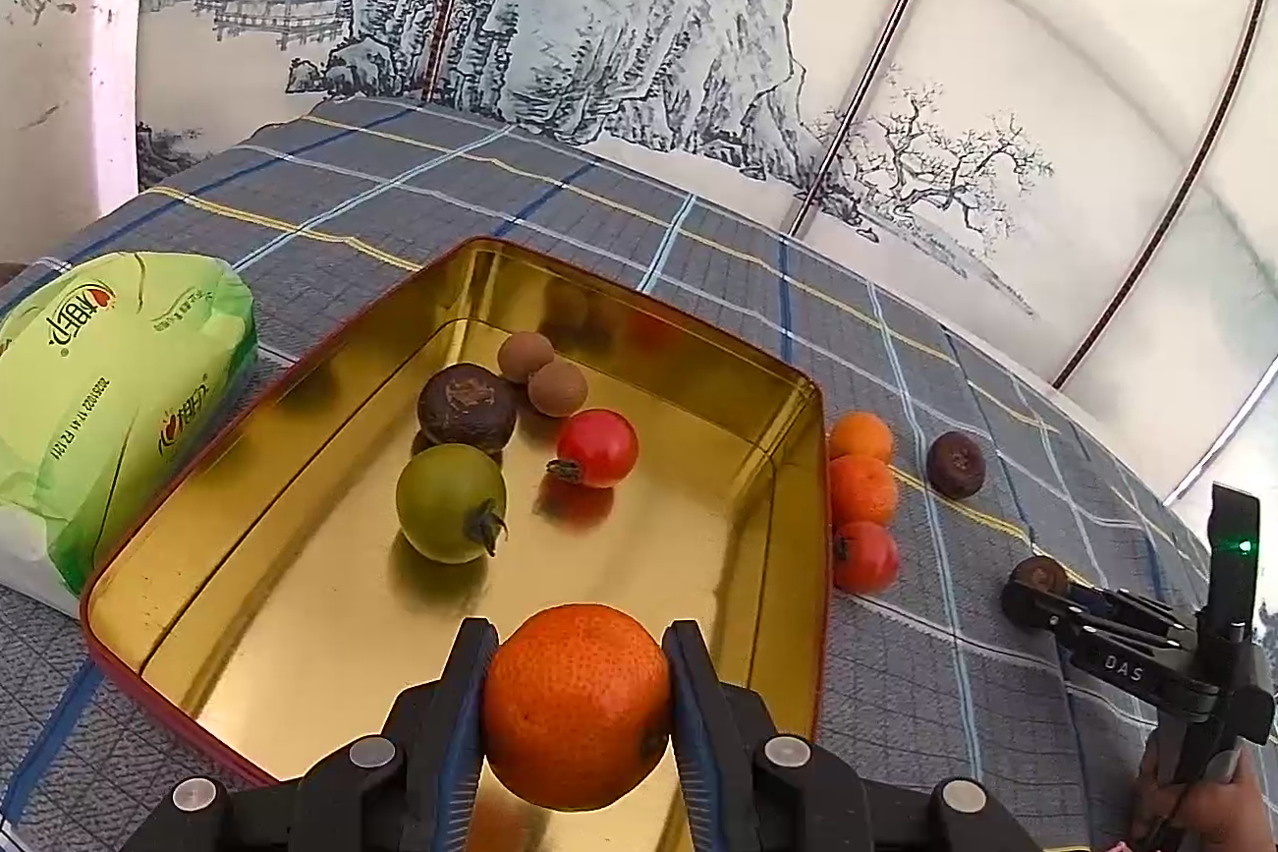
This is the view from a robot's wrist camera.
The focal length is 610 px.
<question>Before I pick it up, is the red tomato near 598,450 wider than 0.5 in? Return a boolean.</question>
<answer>true</answer>
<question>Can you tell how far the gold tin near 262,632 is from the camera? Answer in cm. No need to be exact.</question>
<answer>The camera is 16 cm from the gold tin near 262,632.</answer>
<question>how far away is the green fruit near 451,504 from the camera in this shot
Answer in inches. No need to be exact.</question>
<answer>The camera is 7 in from the green fruit near 451,504.</answer>
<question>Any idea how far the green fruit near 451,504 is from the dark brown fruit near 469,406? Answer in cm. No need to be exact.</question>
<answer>The distance is about 6 cm.</answer>
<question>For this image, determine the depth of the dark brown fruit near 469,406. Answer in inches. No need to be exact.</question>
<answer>That's 9 in.</answer>
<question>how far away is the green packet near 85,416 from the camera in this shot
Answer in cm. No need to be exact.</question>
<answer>Roughly 13 cm.</answer>
